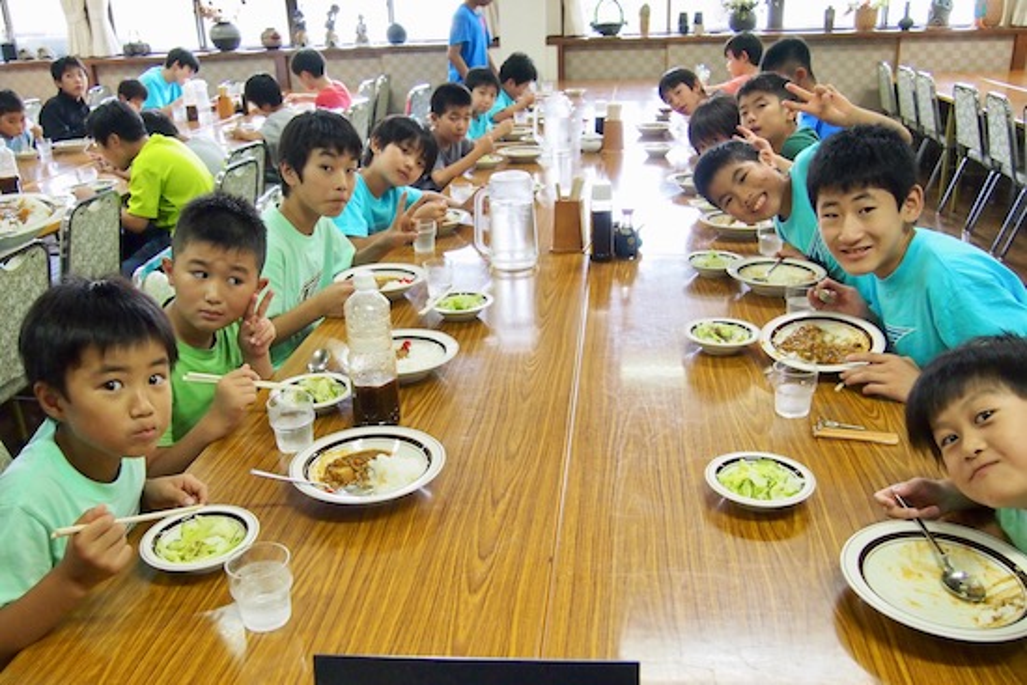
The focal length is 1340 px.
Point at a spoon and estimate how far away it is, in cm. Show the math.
Position in the image: (947, 570)
Endpoints: (893, 491), (977, 601)
Span in pixels = √((977 - 893)² + (601 - 491)²) = 138 px
Actual span ≈ 16.5 cm
Depth = focal length × actual span / span in pixels = 1340 × 16.5 / 138 = 160.2 cm
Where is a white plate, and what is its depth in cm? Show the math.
Position in the image: (370, 441)
Endpoints: (290, 471), (445, 450)
Span in pixels = √((445 - 290)² + (471 - 450)²) = 156 px
Actual span ≈ 22.3 cm
Depth = focal length × actual span / span in pixels = 1340 × 22.3 / 156 = 191.6 cm
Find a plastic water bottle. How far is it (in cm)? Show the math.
Position in the image: (372, 355)
Endpoints: (363, 271), (378, 424)
Span in pixels = √((378 - 363)² + (424 - 271)²) = 154 px
Actual span ≈ 22.8 cm
Depth = focal length × actual span / span in pixels = 1340 × 22.8 / 154 = 198.4 cm
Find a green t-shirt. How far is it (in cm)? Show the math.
Position in the image: (299, 269)
Endpoints: (277, 366), (322, 217)
Span in pixels = √((322 - 277)² + (366 - 217)²) = 156 px
Actual span ≈ 31.5 cm
Depth = focal length × actual span / span in pixels = 1340 × 31.5 / 156 = 270.6 cm
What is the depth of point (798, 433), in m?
1.947
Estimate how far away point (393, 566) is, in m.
1.672
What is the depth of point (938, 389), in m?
1.672
